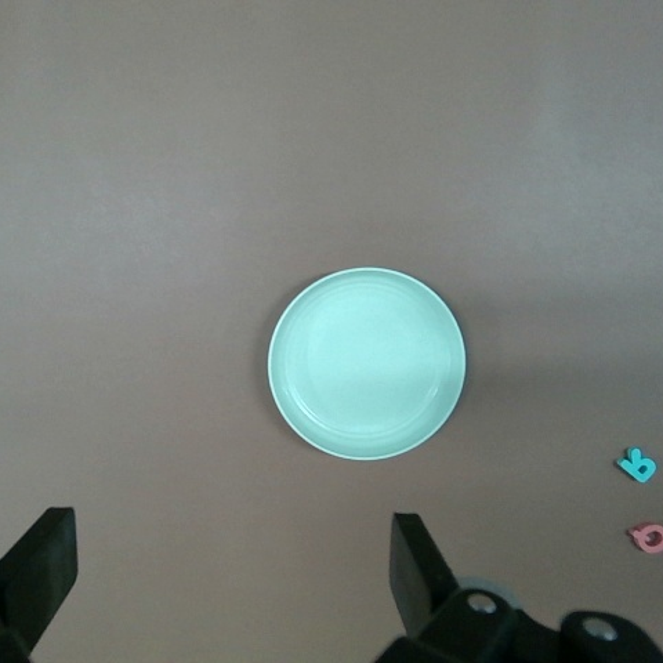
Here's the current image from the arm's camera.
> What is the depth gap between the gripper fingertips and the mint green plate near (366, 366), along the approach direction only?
Around 402 millimeters to go.
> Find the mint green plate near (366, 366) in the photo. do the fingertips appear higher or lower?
The fingertips are lower in the photo.
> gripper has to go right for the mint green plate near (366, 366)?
yes
